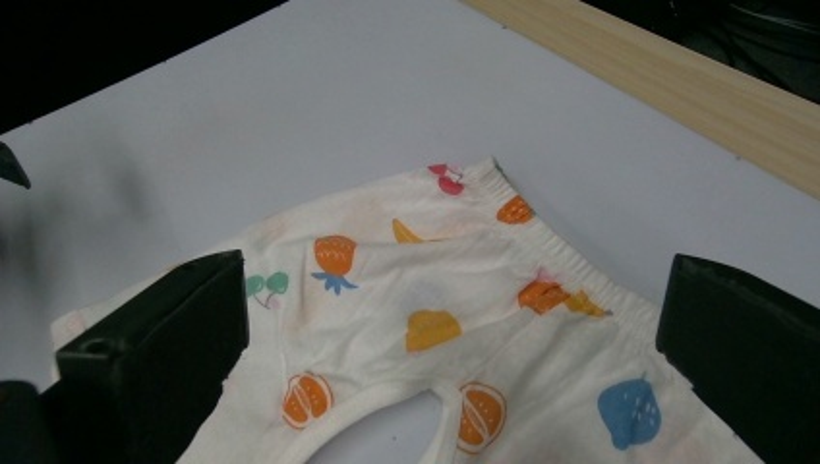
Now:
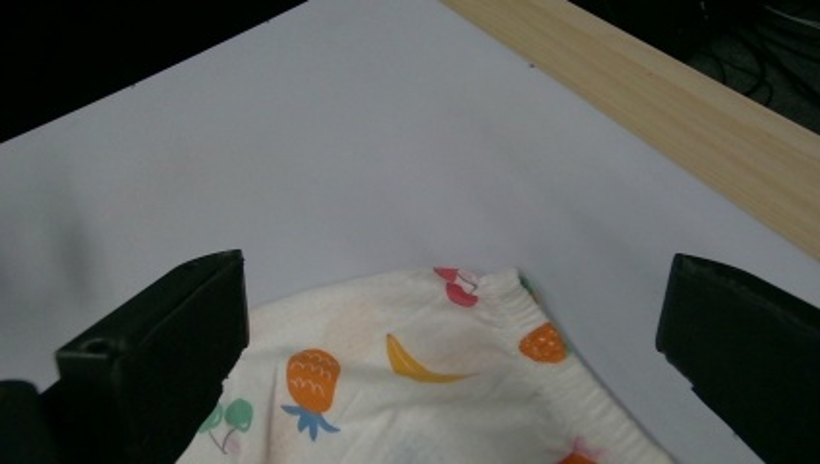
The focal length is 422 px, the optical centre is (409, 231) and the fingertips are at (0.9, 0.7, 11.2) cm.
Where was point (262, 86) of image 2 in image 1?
[277, 55]
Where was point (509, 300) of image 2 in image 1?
[487, 182]
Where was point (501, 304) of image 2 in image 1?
[482, 186]
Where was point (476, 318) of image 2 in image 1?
[463, 201]
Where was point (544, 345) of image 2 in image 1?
[515, 212]
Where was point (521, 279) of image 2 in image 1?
[495, 163]
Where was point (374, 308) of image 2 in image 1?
[381, 203]
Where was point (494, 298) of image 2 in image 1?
[476, 182]
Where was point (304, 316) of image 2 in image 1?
[325, 212]
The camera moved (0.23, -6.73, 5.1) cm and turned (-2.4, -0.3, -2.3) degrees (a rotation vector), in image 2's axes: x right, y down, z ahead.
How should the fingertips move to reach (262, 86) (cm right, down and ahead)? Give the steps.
In image 1: (277, 55)
Lens distortion: small
Corrected for the turn = (277, 55) rotated by (2.4, 0.3, 2.3) degrees = (285, 29)
Shift in y = 29 − 86 = -57 px
Pixels from centre = 29 − 231 = -202 px
Depth = (focal length × move down − pixels from centre × move ahead) ÷ shift = (422 × (-6.73) − (-202) × 5.1) ÷ (-57) = (-2840.06 − (-1030.2)) ÷ (-57) = -1809.86 ÷ (-57) = 31.8 cm
Right of the camera ≈ -11.2 cm
Down from the camera ≈ -11.1 cm
Offset = (right, down, depth) − fingertips = (-11.2, -11.1, 31.8) − (0.9, 0.7, 11.2) = (-12.1, -11.8, 20.6) cm
Between the fingers? no
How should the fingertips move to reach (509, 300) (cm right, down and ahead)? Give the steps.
In image 1: (487, 182)
Lens distortion: small
Corrected for the turn = (487, 182) rotated by (2.4, 0.3, 2.3) degrees = (492, 167)
Shift in y = 167 − 300 = -133 px
Pixels from centre = 167 − 231 = -64 px
Depth = (focal length × move down − pixels from centre × move ahead) ÷ shift = (422 × (-6.73) − (-64) × 5.1) ÷ (-133) = (-2840.06 − (-326.4)) ÷ (-133) = -2513.66 ÷ (-133) = 18.9 cm
Right of the camera = (x − centre x) × depth ÷ focal length = (509 − 409) × 18.9 ÷ 422 = 4.5 cm
Down from the camera = (y − centre y) × depth ÷ focal length = (300 − 231) × 18.9 ÷ 422 = 3.1 cm
Offset = (right, down, depth) − fingertips = (4.5, 3.1, 18.9) − (0.9, 0.7, 11.2) = (3.6, 2.4, 7.7) cm
Between the fingers? no
